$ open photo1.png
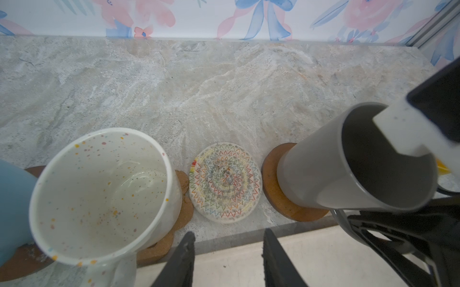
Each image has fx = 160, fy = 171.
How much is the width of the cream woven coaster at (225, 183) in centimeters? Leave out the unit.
10.0
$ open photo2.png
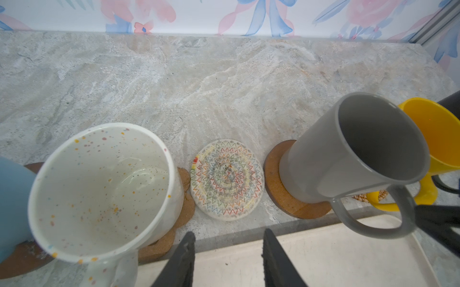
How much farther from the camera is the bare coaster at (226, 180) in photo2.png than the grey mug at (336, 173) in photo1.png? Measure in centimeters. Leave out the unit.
8.8
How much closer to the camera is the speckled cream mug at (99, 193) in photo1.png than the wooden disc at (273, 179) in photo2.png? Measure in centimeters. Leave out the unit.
5.4
